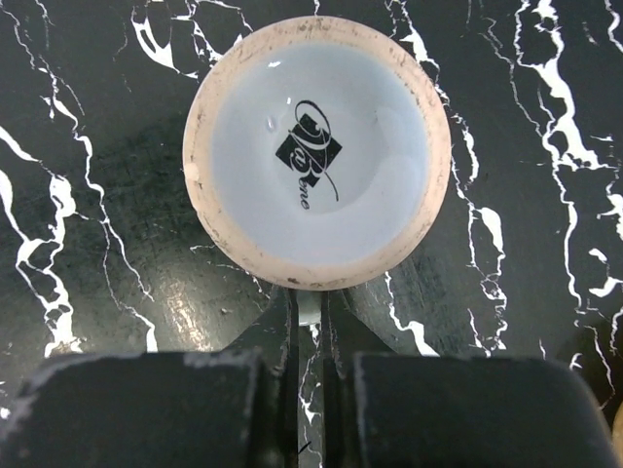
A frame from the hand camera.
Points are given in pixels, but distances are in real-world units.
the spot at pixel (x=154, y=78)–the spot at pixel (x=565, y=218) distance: 23 centimeters
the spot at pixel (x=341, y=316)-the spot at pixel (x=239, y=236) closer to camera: the spot at pixel (x=341, y=316)
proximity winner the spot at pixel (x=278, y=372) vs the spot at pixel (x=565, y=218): the spot at pixel (x=278, y=372)
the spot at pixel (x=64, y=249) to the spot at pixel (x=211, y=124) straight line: 13 centimeters
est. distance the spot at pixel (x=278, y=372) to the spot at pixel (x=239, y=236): 7 centimeters
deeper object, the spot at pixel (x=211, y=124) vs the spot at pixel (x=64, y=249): the spot at pixel (x=64, y=249)
